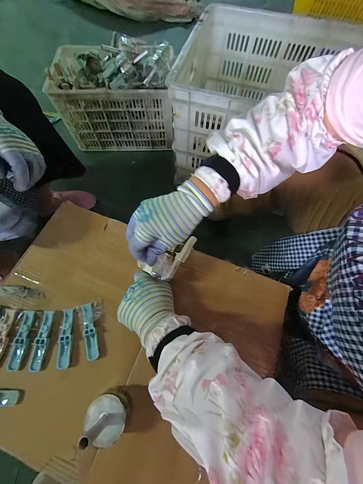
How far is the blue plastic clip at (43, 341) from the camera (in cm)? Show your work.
Edges: (48, 311), (34, 372)
True size ~ 11.8 cm
Size in pixels = sqrt((48 - 34)**2 + (372 - 311)**2) = 63 px
Focal length ~ 190 px
Depth = focal length * true size / size in pixels = 190 * 11.8 / 63 = 35.6 cm
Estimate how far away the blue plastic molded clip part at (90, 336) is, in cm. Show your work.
Edges: (85, 304), (94, 360)
True size ~ 11.0 cm
Size in pixels = sqrt((94 - 85)**2 + (360 - 304)**2) = 57 px
Depth = focal length * true size / size in pixels = 190 * 11.0 / 57 = 36.7 cm
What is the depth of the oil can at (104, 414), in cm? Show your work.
Edges: (118, 386), (99, 449)
True size ~ 10.0 cm
Size in pixels = sqrt((118 - 99)**2 + (449 - 386)**2) = 66 px
Depth = focal length * true size / size in pixels = 190 * 10.0 / 66 = 28.8 cm
